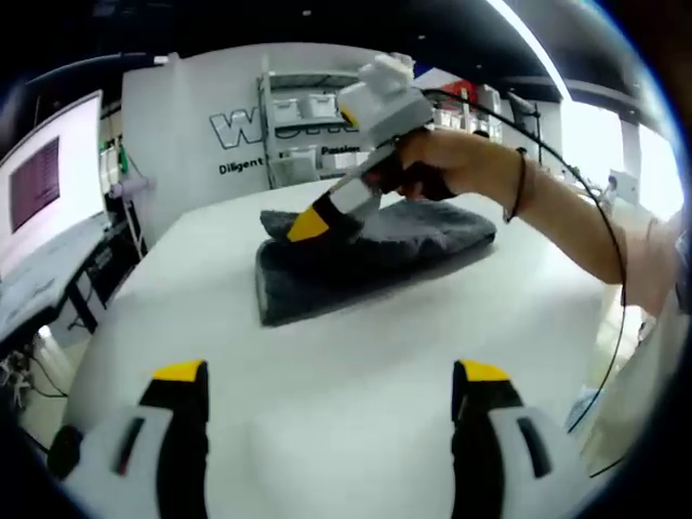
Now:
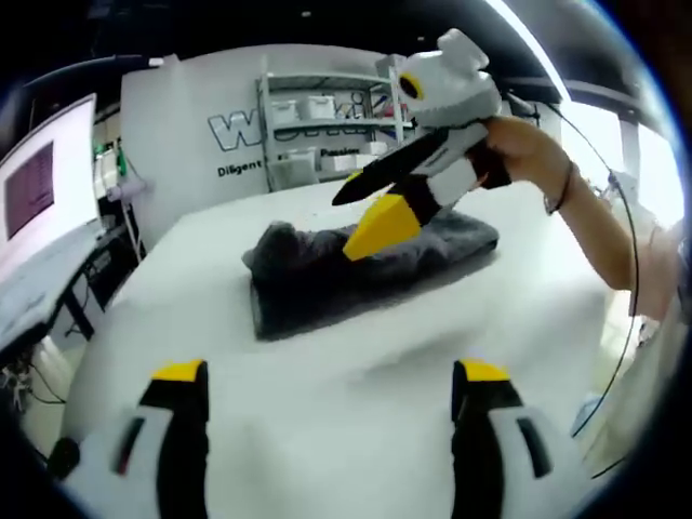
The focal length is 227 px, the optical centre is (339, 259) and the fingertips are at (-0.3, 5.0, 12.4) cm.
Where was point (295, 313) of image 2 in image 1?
[299, 299]
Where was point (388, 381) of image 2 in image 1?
[388, 375]
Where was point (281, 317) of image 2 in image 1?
[286, 302]
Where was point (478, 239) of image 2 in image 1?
[476, 232]
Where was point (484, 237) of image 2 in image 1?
[483, 230]
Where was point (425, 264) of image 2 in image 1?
[424, 255]
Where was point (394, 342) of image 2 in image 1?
[394, 334]
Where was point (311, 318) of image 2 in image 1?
[314, 307]
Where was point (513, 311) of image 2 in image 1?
[511, 304]
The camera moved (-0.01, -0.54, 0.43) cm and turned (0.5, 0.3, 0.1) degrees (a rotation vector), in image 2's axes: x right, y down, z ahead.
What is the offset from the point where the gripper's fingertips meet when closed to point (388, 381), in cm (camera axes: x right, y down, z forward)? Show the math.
Same point in image 1: (388, 375)
Lens distortion: too large to triangulate
Depth by eye ≈ 14.8 cm
Right of the camera ≈ 3.6 cm
Down from the camera ≈ 9.1 cm
Offset = (right, down, depth) - fingertips = (3.6, 9.1, 14.8) - (-0.3, 5.0, 12.4) = (3.9, 4.1, 2.4) cm
Between the fingers? no
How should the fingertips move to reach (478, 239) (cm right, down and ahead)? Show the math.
Same point in image 1: (476, 232)
Lens distortion: too large to triangulate
Depth by eye ≈ 26.6 cm
Right of the camera ≈ 18.9 cm
Down from the camera ≈ -2.7 cm
Offset = (right, down, depth) - fingertips = (18.9, -2.7, 26.6) - (-0.3, 5.0, 12.4) = (19.2, -7.7, 14.2) cm
Between the fingers? no
